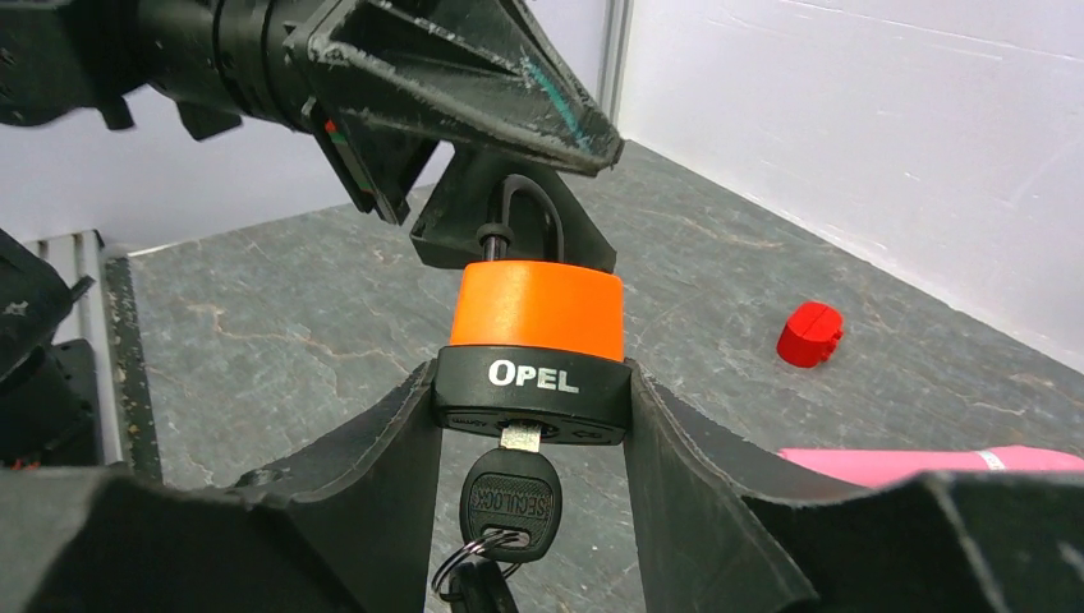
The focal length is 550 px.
Input: How wide is the key near (509, 498), so I know how far to open the claw in inches? Answer in a sentence.
Output: The true width of the key near (509, 498) is 0.9 inches.
Input: Measure how far the key near (509, 498) and the pink marker near (867, 469) are from each other. I need it in inches. Answer in a sentence.
Output: The 3D distance between the key near (509, 498) and the pink marker near (867, 469) comes to 13.4 inches.
Input: Does the pink marker or the key near (509, 498) sit farther from the camera? Answer in a sentence.
Output: Of the pink marker and the key near (509, 498), the more distant from the viewpoint is the pink marker.
